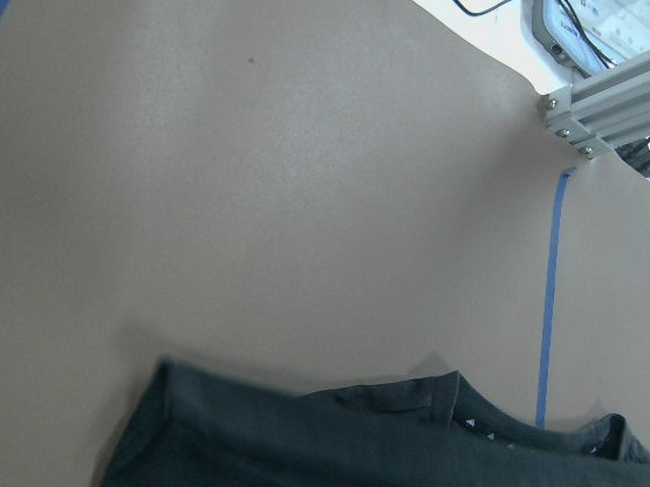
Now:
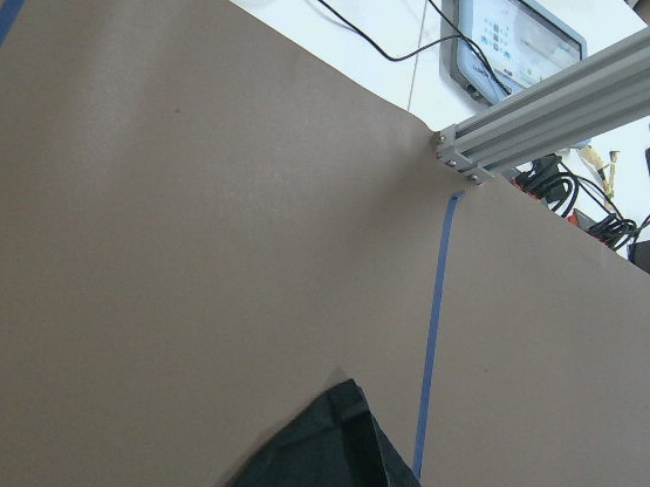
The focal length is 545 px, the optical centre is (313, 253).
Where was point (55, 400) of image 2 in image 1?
[107, 442]
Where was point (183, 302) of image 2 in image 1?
[263, 307]
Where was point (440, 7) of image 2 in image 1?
out of view
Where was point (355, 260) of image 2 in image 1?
[459, 251]
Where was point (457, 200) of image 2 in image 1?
[568, 178]
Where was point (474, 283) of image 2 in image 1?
[588, 278]
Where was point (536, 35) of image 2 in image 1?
out of view
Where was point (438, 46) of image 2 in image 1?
[519, 0]
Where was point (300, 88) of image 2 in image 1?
[392, 36]
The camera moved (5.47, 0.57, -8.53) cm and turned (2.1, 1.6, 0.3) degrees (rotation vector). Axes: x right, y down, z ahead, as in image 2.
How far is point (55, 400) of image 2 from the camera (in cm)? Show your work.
Same point in image 1: (107, 442)
Lens distortion: small
Without the rotation = (107, 442) rotated by (-2.1, -1.6, -0.3) degrees = (88, 468)
Shift in y = 468 - 400 = 68 px
Pixels from centre = 468 - 253 = 215 px
Depth = (focal length · move down - pixels from centre · move ahead) / shift = (545 · 0.57 - 215 · (-8.53)) / 68 = (310.65 - (-1833.95)) / 68 = 2144.6 / 68 = 31.5 cm
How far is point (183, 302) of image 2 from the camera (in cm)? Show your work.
Same point in image 1: (263, 307)
Lens distortion: small
Without the rotation = (263, 307) rotated by (-2.1, -1.6, -0.3) degrees = (248, 328)
Shift in x = 248 - 183 = 65 px
Pixels from centre = 248 - 313 = -65 px
Depth = (focal length · move right - pixels from centre · move ahead) / shift = (545 · 5.47 - (-65) · (-8.53)) / 65 = (2981.15 - 554.45) / 65 = 2426.7 / 65 = 37.3 cm
